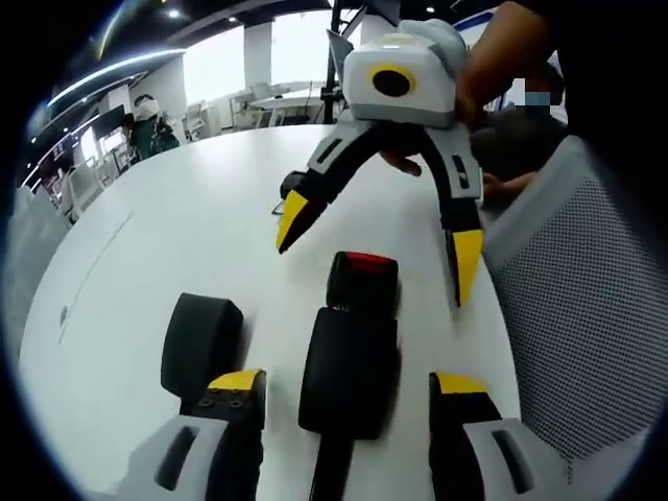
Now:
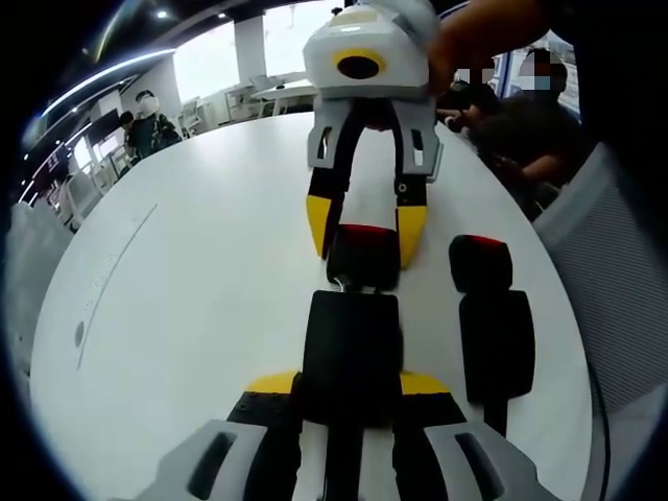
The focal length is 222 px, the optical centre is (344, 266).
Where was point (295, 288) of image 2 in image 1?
[196, 287]
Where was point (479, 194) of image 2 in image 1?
[416, 204]
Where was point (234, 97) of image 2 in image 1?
[238, 103]
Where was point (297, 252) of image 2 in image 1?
[209, 257]
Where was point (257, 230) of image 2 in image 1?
[189, 237]
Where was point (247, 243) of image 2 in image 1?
[179, 248]
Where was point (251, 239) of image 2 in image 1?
[182, 244]
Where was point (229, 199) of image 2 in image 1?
[181, 209]
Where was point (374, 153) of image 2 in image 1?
hidden
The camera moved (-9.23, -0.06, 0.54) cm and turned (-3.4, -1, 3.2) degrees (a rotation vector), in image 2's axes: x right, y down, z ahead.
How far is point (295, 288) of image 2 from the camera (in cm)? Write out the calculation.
Same point in image 1: (196, 287)
Lens distortion: too large to triangulate
Depth ≈ 16.6 cm
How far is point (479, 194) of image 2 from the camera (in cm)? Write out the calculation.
Same point in image 1: (416, 204)
Lens distortion: too large to triangulate
Depth ≈ 24.9 cm
